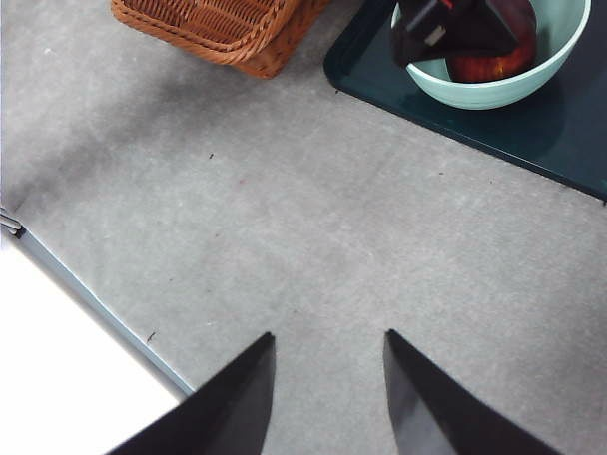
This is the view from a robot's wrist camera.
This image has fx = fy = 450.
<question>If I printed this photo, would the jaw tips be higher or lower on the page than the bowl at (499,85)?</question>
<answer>lower</answer>
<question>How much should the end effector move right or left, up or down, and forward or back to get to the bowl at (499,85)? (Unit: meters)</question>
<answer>right: 0.101 m, up: 0.060 m and forward: 0.177 m</answer>
